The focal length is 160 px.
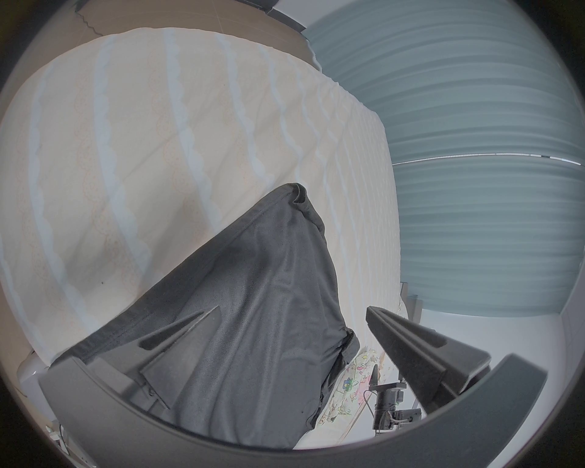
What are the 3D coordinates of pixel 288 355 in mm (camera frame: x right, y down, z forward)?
(-5, 193, 214)

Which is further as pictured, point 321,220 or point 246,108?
point 321,220

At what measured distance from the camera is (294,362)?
22.5 centimetres

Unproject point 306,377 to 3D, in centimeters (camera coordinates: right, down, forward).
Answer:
(2.9, 29.3, 25.1)

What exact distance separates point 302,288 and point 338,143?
1.076 ft

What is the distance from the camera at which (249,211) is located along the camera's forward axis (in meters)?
0.17

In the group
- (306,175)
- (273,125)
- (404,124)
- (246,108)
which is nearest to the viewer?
(246,108)

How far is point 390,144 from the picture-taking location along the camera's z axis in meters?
1.09

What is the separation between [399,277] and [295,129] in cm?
140.0

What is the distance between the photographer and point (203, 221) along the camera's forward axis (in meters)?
0.14

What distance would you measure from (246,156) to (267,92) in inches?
4.69

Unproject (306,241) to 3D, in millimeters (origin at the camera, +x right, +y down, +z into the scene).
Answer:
(21, 12, 230)

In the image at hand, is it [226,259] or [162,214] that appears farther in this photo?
[226,259]

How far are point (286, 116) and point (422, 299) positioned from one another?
227.9cm

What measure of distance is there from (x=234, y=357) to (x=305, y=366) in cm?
17.2

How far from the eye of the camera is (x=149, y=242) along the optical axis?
0.343 feet

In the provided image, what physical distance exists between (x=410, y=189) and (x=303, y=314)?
4.765 feet

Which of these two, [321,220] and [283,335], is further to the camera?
[321,220]

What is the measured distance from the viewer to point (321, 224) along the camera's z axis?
252 mm

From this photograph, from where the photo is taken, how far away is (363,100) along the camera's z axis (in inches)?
40.69

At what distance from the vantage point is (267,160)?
19.1 cm

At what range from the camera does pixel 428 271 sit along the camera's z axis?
1315 mm

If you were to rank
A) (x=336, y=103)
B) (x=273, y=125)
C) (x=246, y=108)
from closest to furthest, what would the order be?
(x=246, y=108), (x=273, y=125), (x=336, y=103)
